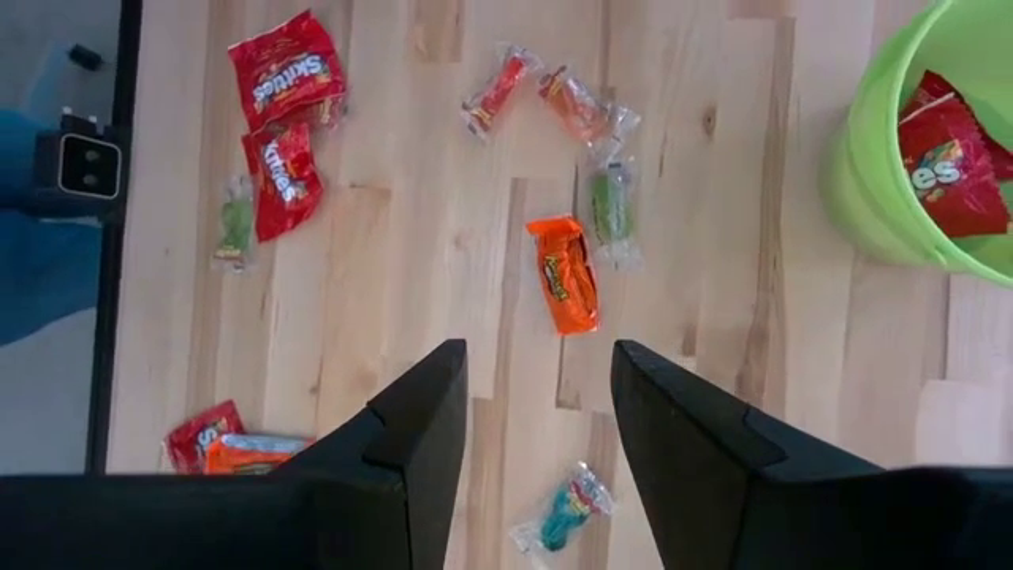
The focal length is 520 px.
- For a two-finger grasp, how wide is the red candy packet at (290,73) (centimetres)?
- 8.1 centimetres
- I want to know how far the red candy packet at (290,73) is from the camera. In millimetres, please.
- 377 millimetres
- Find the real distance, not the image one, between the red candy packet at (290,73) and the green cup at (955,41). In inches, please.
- 16.0 inches
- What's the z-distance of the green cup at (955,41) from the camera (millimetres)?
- 260 millimetres
